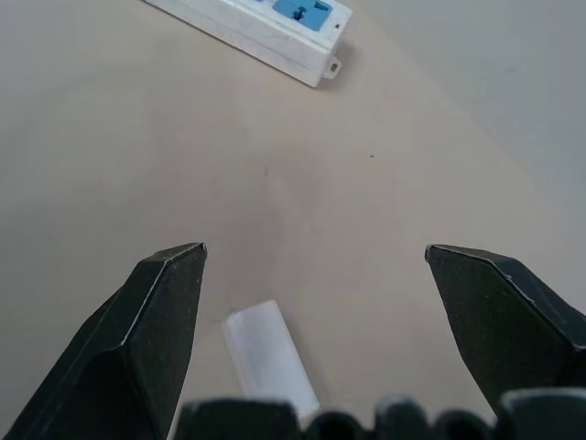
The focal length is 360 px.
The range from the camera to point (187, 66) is 241 millimeters.
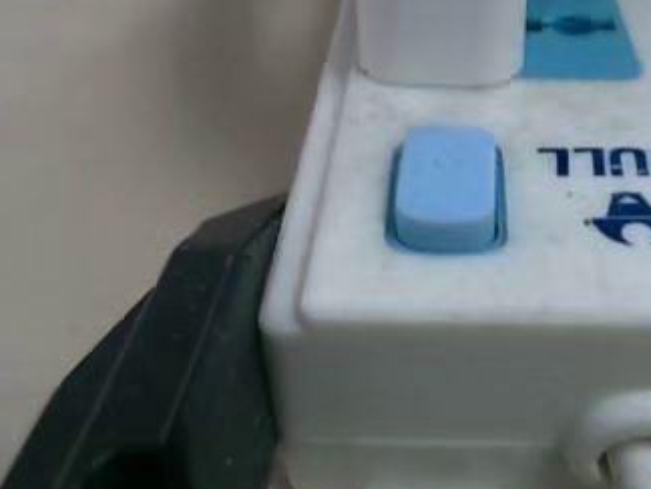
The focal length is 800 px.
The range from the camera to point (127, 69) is 171 millimeters.
